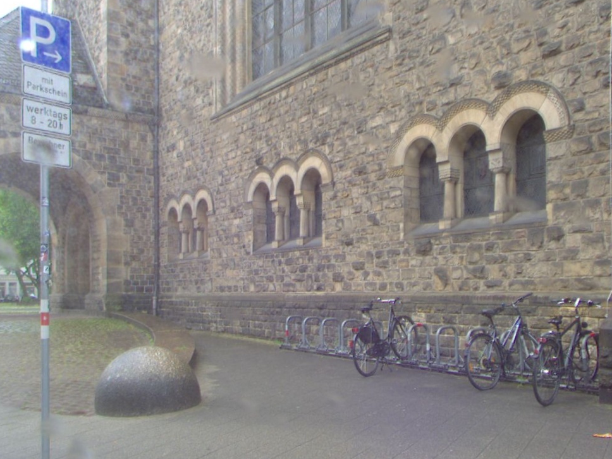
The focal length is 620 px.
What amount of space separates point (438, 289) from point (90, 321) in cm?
1129

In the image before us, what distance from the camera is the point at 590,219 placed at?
8407 millimetres

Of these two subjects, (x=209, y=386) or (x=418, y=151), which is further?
(x=418, y=151)

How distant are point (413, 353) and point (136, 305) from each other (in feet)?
39.4

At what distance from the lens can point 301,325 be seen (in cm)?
1291

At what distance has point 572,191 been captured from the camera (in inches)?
342

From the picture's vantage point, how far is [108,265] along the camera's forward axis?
19.4m

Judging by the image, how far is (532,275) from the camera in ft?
29.7

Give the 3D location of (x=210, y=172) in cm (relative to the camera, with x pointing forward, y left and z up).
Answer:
(1768, 271, 153)

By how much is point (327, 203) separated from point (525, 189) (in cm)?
448

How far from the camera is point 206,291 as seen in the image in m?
17.5

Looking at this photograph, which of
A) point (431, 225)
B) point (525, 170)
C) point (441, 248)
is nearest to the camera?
point (525, 170)

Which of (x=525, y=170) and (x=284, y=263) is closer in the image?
(x=525, y=170)

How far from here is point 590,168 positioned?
8.46 metres

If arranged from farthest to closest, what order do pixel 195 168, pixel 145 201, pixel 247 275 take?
1. pixel 145 201
2. pixel 195 168
3. pixel 247 275

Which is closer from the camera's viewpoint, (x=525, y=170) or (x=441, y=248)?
(x=525, y=170)

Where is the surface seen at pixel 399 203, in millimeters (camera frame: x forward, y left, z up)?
(11368, -1690, 432)

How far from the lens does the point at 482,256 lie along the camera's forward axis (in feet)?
32.3

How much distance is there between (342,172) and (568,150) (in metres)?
4.97

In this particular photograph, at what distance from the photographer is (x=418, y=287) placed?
10.9m

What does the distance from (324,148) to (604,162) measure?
615cm

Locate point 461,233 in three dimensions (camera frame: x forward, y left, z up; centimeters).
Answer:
(1018, -253, -8)

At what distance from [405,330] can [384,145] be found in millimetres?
3510
